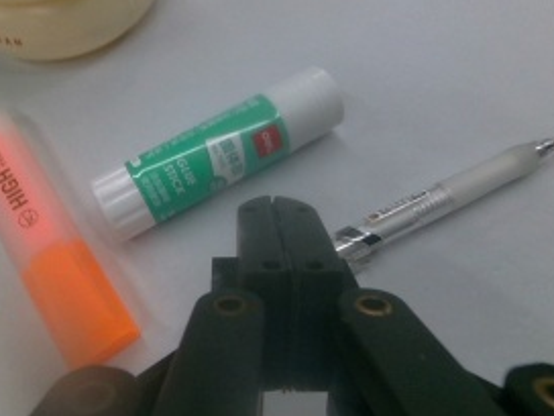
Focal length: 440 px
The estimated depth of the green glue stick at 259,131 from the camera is 0.156 m.
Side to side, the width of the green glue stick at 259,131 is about 0.023 m.
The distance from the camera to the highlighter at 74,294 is 0.142 m.
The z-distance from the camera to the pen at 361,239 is 0.152 m.
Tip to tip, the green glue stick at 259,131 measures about 0.095 m.
